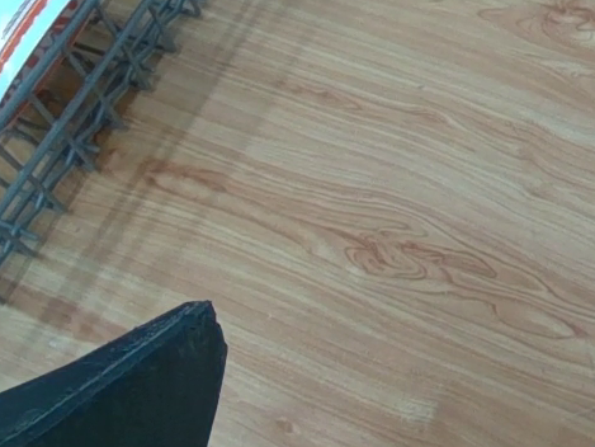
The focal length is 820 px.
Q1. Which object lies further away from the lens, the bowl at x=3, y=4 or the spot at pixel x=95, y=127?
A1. It's the spot at pixel x=95, y=127.

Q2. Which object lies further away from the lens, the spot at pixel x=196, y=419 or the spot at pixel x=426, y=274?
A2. It's the spot at pixel x=426, y=274.

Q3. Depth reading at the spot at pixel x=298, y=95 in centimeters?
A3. It's about 49.8 centimetres away.

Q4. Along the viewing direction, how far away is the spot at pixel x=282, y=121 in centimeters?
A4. 49.3 centimetres, roughly.

